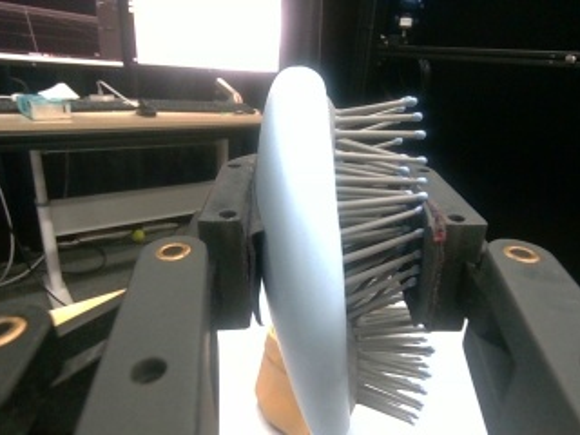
Question: Which lies at the greater depth: the point at (156, 42) or the point at (566, 147)?
Answer: the point at (156, 42)

Question: How much distance lies between the point at (448, 350) and the point at (560, 245), point to point? A rough figure will do. Say it as you would aloud.
Answer: nine hundred forty-four millimetres

Question: Estimate the true distance between the point at (379, 19) and the point at (156, 42). A rough figure will do. Say it as you would aloud.
Answer: eight hundred fifty-nine millimetres

Question: Tell me the distance from the camera to the point at (497, 321). A rough figure will do. Say it as you would aloud.
Answer: sixty-nine millimetres

Question: How much farther from the camera is the point at (379, 19) than the point at (448, 350)? A rough figure will do. Say it as you would aloud.
Answer: nine hundred ninety millimetres

Question: More than 3000 millimetres between the camera and the point at (560, 245)? Answer yes or no.
Answer: no

